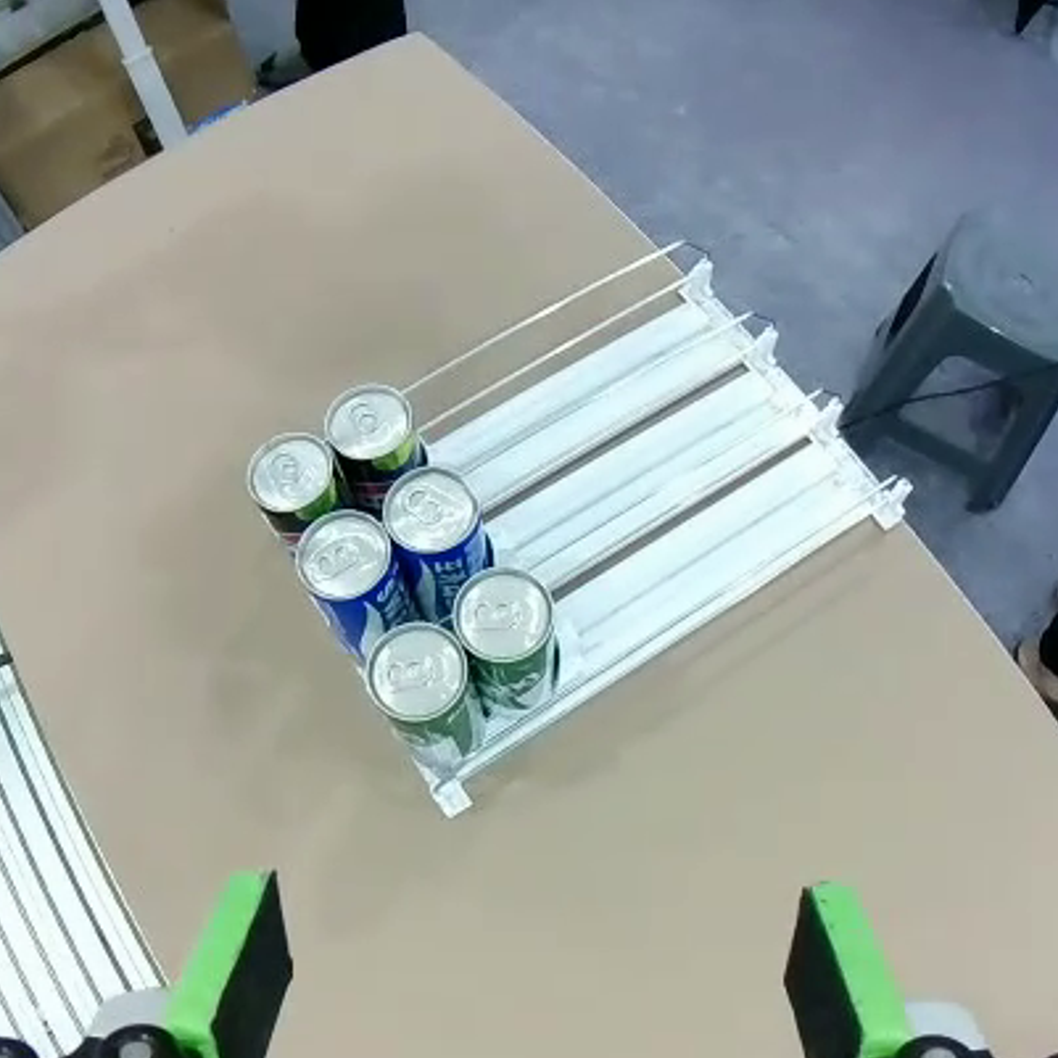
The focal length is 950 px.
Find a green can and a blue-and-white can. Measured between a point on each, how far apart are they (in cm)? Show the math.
Green can: pixel (505, 610), depth ≈ 48.4 cm
Blue-and-white can: pixel (434, 521), depth ≈ 49.9 cm
Offset across the image ≈ 6.1 cm
Depth offset = 49.9 - 48.4 = 1.5 cm
Total distance = sqrt(offset across the image^2 + depth offset^2) = sqrt(6.1^2 + 1.5^2) = 6.3 cm
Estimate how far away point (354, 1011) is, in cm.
55.6
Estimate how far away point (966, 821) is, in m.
0.571
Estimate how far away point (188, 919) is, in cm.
57.7
